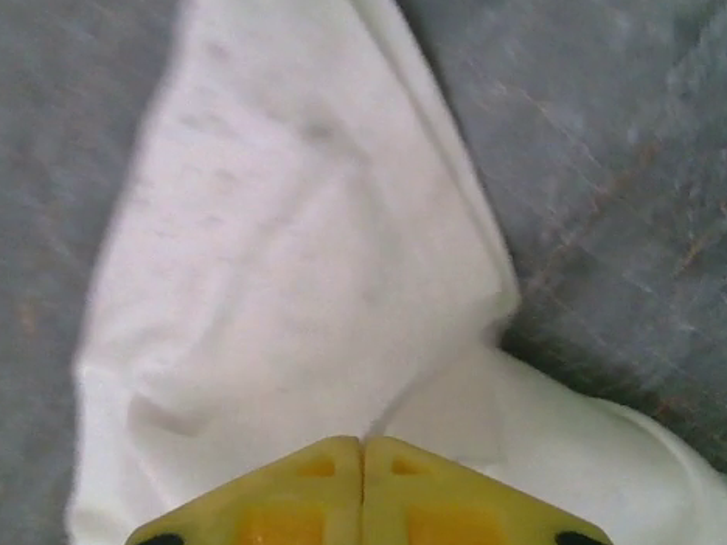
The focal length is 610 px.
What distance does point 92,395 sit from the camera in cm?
27.9

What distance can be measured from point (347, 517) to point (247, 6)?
138 millimetres

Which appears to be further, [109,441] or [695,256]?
[109,441]

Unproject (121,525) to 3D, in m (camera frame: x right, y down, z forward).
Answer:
(-0.121, 0.127, 0.310)

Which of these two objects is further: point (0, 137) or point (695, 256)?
point (0, 137)

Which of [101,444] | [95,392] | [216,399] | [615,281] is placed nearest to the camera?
[615,281]

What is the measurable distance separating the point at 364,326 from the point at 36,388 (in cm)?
23.9

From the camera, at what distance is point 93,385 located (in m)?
0.271

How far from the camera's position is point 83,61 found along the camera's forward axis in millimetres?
242

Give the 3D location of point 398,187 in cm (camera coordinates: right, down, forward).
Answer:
(1.0, -2.5, 17.8)

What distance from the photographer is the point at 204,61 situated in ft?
0.555

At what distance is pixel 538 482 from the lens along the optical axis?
0.162 meters

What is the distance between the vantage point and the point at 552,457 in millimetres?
162

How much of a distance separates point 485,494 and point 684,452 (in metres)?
0.105

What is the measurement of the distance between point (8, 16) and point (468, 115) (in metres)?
0.215

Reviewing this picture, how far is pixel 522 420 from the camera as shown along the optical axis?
168mm

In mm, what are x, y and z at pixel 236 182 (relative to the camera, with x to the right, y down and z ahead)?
(-39, -28, 187)

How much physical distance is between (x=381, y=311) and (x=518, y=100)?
0.075 metres

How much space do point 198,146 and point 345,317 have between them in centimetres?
7.0

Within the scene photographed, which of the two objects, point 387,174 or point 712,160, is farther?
point 387,174

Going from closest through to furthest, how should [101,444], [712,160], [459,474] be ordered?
[459,474] < [712,160] < [101,444]

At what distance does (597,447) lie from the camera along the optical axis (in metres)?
0.160

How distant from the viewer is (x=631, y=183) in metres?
0.154
